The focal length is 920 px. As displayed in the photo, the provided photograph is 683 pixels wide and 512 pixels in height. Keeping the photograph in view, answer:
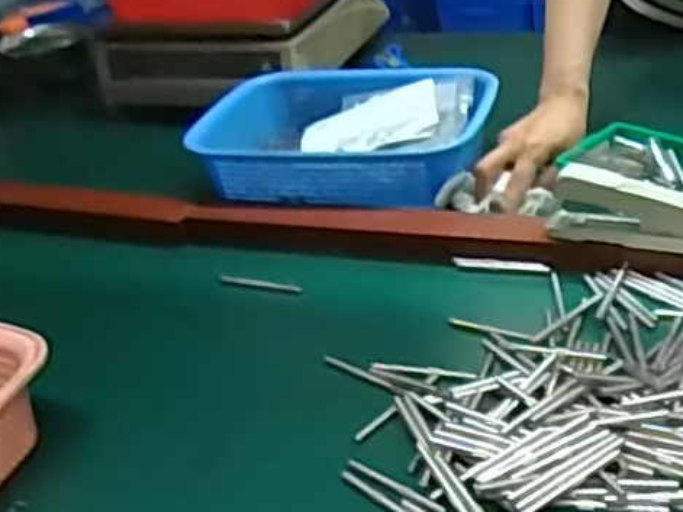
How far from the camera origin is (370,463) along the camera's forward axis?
0.577m

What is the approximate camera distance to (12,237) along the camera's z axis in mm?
912

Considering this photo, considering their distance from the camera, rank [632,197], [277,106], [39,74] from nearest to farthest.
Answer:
[632,197], [277,106], [39,74]

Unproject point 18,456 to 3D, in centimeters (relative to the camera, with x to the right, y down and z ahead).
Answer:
(-20.3, 12.9, 62.5)

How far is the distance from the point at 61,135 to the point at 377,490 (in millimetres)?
999

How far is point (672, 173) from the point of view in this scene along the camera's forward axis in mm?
772

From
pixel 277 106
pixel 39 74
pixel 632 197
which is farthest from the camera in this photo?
pixel 39 74

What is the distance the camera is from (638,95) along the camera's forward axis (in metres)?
1.241

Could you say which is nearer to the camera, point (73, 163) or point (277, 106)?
point (277, 106)

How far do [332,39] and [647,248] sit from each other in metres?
0.626

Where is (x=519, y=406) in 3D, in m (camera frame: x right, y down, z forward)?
(0.114, 0.097, 0.577)

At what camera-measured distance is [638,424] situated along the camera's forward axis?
534 millimetres

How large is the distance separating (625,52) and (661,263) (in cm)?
61.1

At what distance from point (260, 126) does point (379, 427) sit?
0.481 metres

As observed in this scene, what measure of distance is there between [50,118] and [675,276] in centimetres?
97.7

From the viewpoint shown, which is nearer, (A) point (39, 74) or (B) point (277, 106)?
(B) point (277, 106)

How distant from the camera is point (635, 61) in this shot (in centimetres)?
122.7

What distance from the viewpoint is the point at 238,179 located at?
91.6cm

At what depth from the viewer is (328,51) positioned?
120.6cm

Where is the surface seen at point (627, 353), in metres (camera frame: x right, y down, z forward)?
(0.203, 0.069, 0.629)

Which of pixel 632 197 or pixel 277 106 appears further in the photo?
pixel 277 106

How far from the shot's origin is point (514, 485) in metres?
0.520

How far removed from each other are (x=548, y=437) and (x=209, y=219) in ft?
1.412
